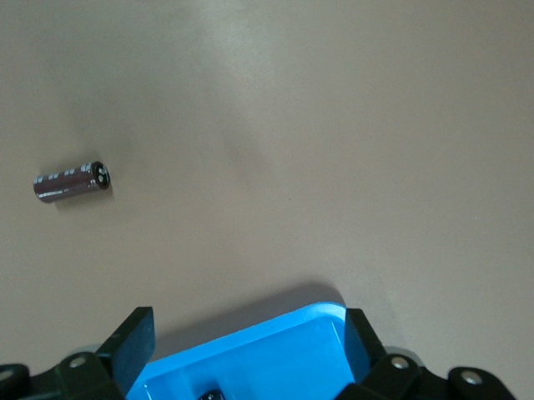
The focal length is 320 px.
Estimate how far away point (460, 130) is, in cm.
32.9
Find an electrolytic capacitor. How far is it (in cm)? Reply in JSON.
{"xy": [88, 178], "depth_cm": 30.6}
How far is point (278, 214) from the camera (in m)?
0.336
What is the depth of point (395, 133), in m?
0.330
